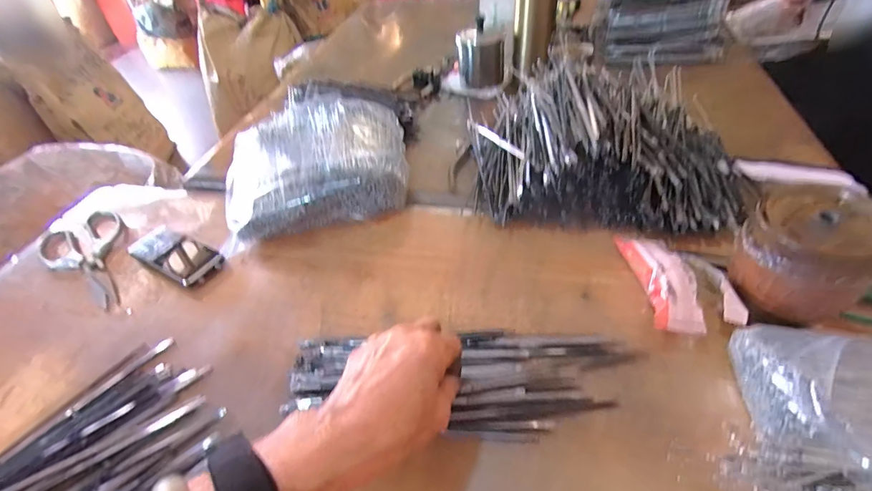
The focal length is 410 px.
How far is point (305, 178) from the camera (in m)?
0.52
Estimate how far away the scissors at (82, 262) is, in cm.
51.5
